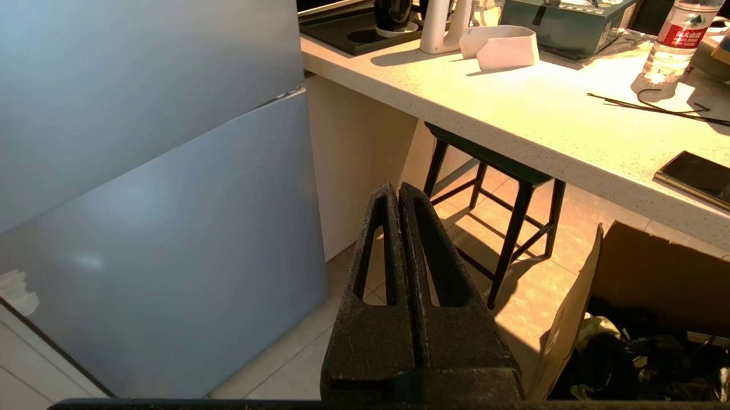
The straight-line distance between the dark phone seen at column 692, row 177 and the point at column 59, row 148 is 0.829 m.
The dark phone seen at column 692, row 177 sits 0.442 m from the camera.
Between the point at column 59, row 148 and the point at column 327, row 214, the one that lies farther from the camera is the point at column 327, row 214.
